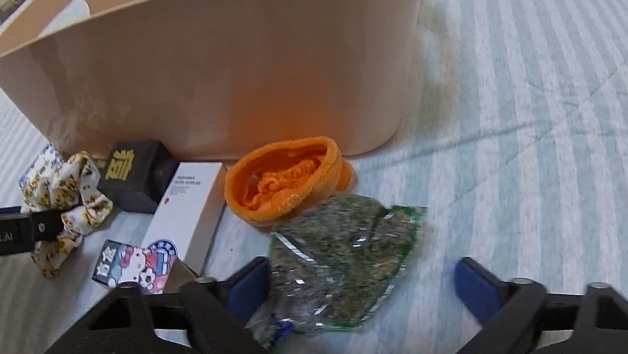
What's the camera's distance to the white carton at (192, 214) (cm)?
approximately 16.0 cm
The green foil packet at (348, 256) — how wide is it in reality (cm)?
approximately 5.2 cm
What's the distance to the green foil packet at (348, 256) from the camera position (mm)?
approximately 136 mm
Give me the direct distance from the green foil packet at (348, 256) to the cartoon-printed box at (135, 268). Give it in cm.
approximately 9.9 cm
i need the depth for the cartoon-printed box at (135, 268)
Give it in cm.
approximately 13.4 cm
